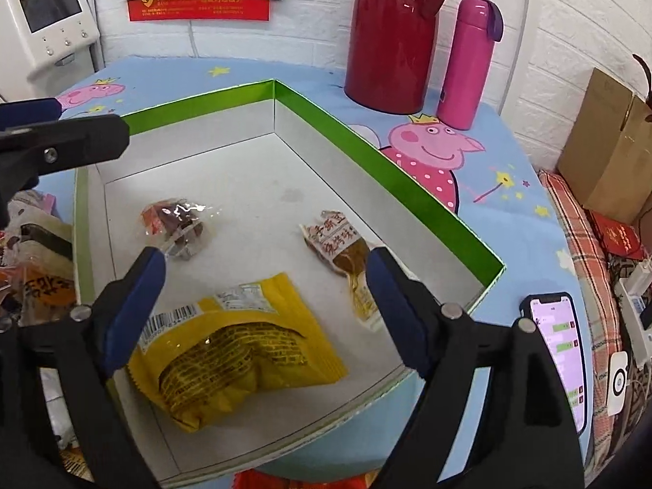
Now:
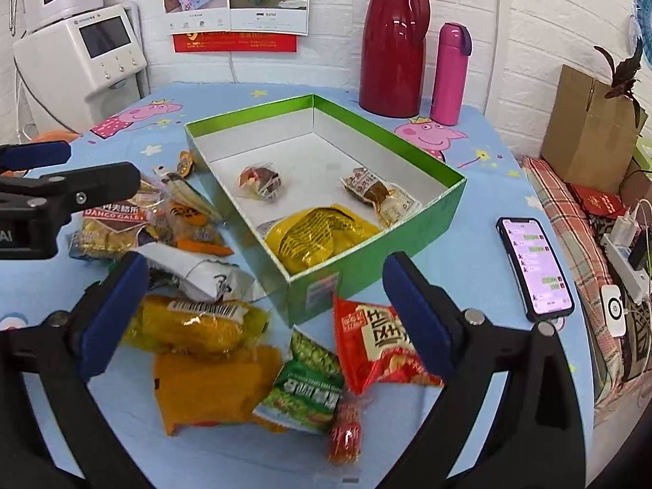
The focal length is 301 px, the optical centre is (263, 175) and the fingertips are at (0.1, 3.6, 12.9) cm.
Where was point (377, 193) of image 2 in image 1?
[355, 259]
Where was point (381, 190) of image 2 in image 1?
[363, 255]
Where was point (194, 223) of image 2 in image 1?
[55, 304]
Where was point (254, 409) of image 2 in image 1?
out of view
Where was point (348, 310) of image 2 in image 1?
out of view
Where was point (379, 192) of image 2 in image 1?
[358, 257]
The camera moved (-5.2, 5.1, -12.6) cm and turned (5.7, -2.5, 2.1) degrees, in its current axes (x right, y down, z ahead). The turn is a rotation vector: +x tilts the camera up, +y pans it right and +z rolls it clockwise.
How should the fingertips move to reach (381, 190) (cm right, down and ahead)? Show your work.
Same point in image 1: (363, 255)
Lens distortion: small
Without the rotation = (363, 255) rotated by (-5.7, 2.5, -2.1) degrees = (385, 285)
Shift in y = 285 − 190 = 95 px
Pixels from centre = 285 − 175 = 110 px
Depth = (focal length × move down − pixels from centre × move ahead) ÷ shift = (301 × 5.1 − 110 × (-12.6)) ÷ 95 = (1535.1 − (-1386)) ÷ 95 = 2921.1 ÷ 95 = 30.7 cm
Right of the camera ≈ 12.7 cm
Down from the camera ≈ 1.7 cm
From the fingertips = (right, down, depth) − fingertips = (12.7, 1.7, 30.7) − (0.1, 3.6, 12.9) = (12.6, -1.9, 17.8) cm
Would closing now pinch that exact spot? no
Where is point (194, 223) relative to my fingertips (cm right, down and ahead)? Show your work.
Same point in image 1: (55, 304)
Lens distortion: too large to triangulate
Estimated depth ≈ 25.8 cm
Right of the camera ≈ -6.2 cm
Down from the camera ≈ 4.2 cm
From the fingertips = (right, down, depth) − fingertips = (-6.2, 4.2, 25.8) − (0.1, 3.6, 12.9) = (-6.3, 0.6, 12.9) cm
Would closing now pinch that exact spot? no
